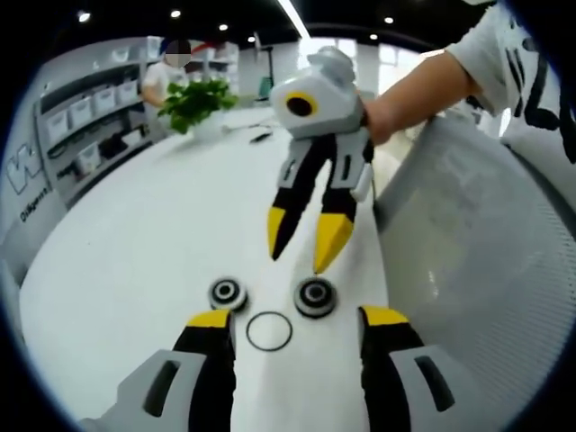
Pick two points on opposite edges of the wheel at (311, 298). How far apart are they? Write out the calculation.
Real size ~ 4.0 cm
Endpoints: (294, 298), (336, 298)
Apparent size = 336 - 294 = 42 px
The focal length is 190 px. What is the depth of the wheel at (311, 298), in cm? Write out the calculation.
Distance from the camera = focal length * real size / apparent size = 190 * 4.0 / 42 = 18.1 cm
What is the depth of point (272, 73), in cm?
154.4
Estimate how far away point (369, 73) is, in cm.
329.4
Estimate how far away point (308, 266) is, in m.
0.221
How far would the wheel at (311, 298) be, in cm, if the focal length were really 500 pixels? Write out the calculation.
Distance from the camera = focal length * real size / apparent size = 500 * 4.0 / 42 = 47.6 cm
